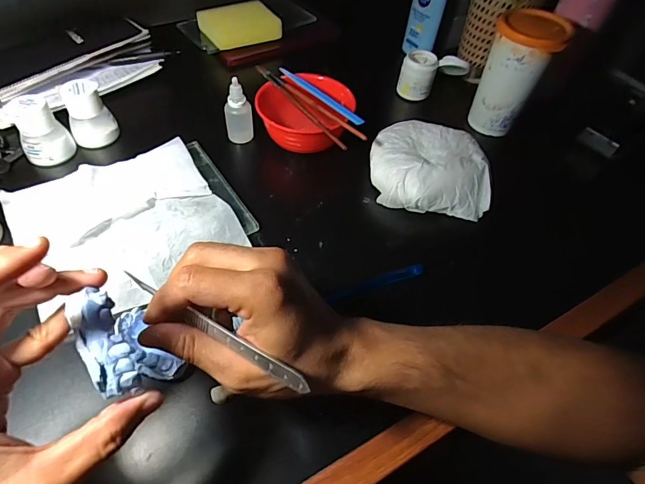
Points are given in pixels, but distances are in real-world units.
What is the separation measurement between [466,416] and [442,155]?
261mm

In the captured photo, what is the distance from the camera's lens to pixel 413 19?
593mm

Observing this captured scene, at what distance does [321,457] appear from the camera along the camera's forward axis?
0.31 meters

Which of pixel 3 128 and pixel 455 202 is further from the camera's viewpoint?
pixel 3 128

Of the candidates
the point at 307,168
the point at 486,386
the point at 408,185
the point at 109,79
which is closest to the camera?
the point at 486,386

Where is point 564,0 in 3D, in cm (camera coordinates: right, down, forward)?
(28.8, -28.8, 49.9)

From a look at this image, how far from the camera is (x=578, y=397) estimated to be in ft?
0.88

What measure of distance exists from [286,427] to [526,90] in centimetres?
42.8

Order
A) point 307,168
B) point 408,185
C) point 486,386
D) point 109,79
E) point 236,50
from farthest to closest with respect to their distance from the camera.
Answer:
1. point 236,50
2. point 109,79
3. point 307,168
4. point 408,185
5. point 486,386

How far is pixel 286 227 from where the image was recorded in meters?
0.41

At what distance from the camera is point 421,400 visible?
0.27 m

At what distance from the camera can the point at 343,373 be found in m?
0.25

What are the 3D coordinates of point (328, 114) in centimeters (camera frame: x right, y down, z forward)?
(0.6, -13.8, 43.9)

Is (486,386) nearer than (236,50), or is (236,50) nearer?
(486,386)

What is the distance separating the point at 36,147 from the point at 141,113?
169 millimetres

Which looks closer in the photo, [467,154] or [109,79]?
[467,154]

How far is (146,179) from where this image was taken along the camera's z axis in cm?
40.6

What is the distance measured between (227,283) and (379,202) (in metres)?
0.25

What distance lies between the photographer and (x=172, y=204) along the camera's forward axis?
38.5 cm

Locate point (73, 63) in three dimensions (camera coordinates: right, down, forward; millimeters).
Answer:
(-301, -215, 476)

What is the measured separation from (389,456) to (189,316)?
0.17m

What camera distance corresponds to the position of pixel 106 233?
37.0 centimetres

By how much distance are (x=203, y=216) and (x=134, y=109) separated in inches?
10.72
